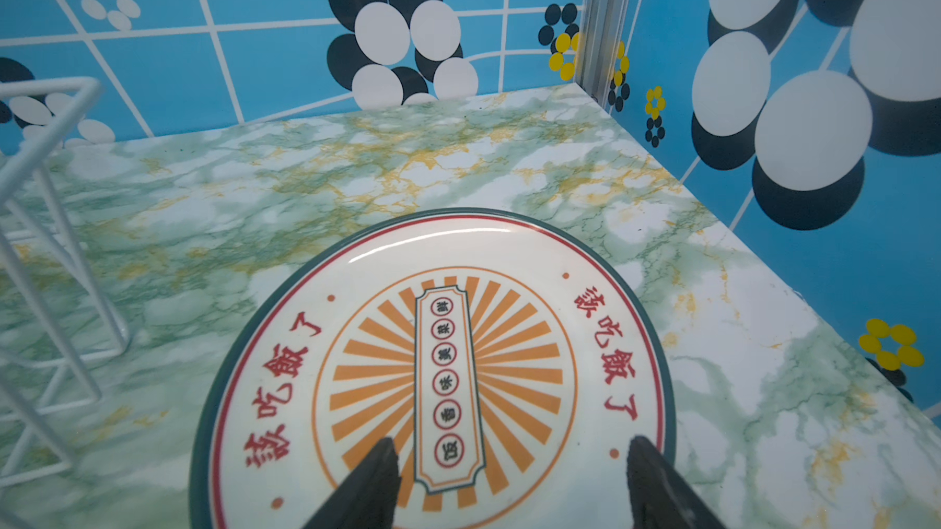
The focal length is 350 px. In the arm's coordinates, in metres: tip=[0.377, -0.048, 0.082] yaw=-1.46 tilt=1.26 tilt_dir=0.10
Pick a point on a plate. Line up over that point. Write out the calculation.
Plate: pixel (457, 334)
Spot straight below the gripper: (505, 497)
Offset right in the image ~ -0.022 m
Offset up in the image ~ 0.063 m
Image right, in the arm's axes = (cos(yaw), sin(yaw)) = (cos(-1.46), sin(-1.46)) = (0.111, -0.994)
Image up, in the arm's axes = (-sin(yaw), cos(yaw)) = (0.994, 0.111)
Move = offset right * image right + offset up * image up = -0.022 * (0.111, -0.994) + 0.063 * (0.994, 0.111) = (0.060, 0.029) m
Goal = tip + move = (0.377, -0.048) + (0.060, 0.029) = (0.437, -0.019) m
Distance to move = sqrt(0.060**2 + 0.029**2) = 0.067 m
Lined up already (within 0.02 m)? 0.067 >= 0.02, so no
